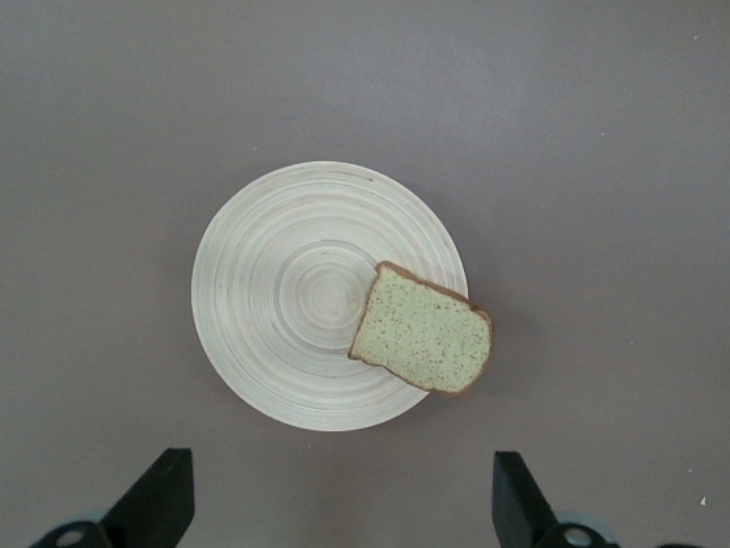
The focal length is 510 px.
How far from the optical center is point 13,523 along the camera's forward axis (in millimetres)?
677

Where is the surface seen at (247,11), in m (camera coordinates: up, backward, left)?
(0.273, -0.525, 0.122)

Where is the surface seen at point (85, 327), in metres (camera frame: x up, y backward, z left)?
(-0.063, -0.613, 0.334)

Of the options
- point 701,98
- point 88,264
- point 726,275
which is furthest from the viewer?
point 88,264

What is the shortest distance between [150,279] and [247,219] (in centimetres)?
15.1

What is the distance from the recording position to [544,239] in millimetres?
551

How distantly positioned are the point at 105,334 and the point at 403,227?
0.380m

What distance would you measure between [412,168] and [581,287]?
0.230 metres

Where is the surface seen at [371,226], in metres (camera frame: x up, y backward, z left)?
(0.051, -0.543, -0.007)

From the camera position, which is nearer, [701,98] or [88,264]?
[701,98]

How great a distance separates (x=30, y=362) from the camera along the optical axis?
62.7cm

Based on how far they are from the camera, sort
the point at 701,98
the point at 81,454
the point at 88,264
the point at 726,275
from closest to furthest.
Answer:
the point at 701,98 → the point at 726,275 → the point at 88,264 → the point at 81,454

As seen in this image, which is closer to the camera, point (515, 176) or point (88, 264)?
point (515, 176)

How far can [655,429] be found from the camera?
0.584 m

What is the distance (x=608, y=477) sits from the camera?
601 millimetres

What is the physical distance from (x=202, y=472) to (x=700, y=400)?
0.604 m

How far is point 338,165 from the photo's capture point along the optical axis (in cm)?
51.1

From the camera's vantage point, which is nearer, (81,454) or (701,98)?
(701,98)

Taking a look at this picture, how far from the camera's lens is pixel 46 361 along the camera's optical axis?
0.625 meters

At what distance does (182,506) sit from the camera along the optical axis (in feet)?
0.481

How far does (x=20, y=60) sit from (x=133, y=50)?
0.127 meters

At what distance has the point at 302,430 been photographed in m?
0.621

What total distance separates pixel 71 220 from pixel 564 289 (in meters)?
0.565
